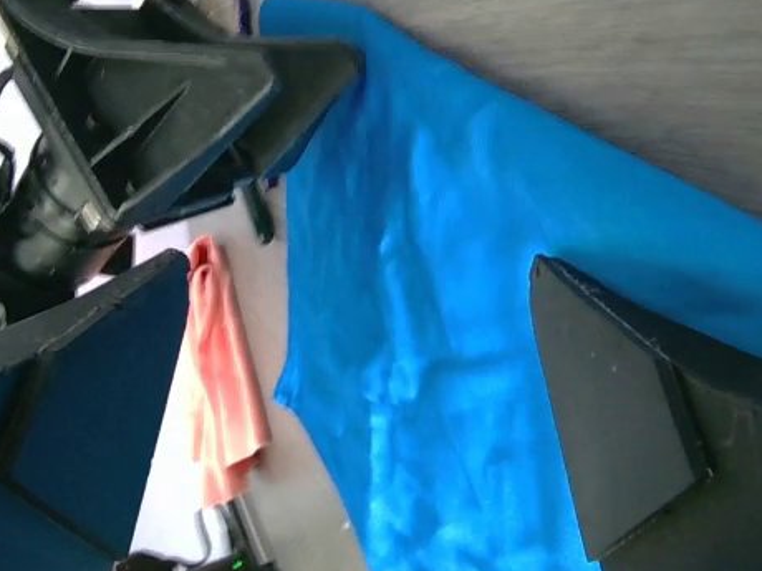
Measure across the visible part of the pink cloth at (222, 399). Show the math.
True size ≈ 20.9 cm
Endpoints: (191, 246), (241, 494)
Size in pixels = √((241 - 191)² + (494 - 246)²) = 253 px
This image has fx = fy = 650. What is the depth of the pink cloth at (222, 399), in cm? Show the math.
Depth = focal length × true size / size in pixels = 650 × 20.9 / 253 = 53.7 cm
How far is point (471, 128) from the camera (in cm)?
16.9
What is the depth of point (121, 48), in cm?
21.9
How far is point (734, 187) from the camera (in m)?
0.105
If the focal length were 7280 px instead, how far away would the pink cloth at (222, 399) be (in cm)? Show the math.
Depth = focal length × true size / size in pixels = 7280 × 20.9 / 253 = 601.4 cm
